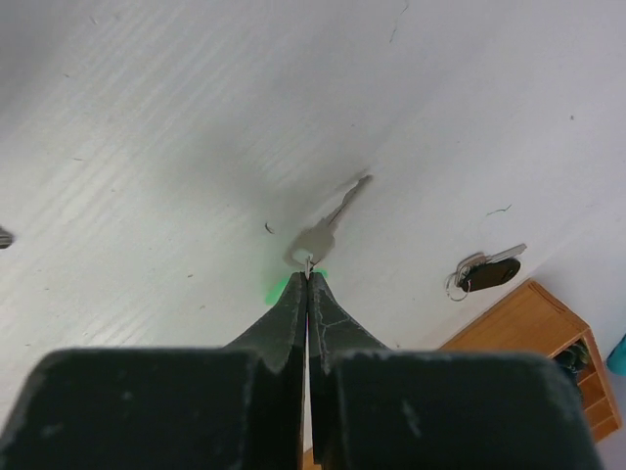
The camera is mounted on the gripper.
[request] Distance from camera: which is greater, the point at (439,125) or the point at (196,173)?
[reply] The point at (439,125), it's more distant.
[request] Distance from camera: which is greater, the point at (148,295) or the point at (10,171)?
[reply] The point at (148,295), it's more distant.
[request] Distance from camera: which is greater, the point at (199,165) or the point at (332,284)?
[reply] The point at (332,284), it's more distant.
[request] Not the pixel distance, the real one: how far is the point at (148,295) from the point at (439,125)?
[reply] About 5.8 inches apart.
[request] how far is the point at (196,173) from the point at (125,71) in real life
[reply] roughly 1.6 inches
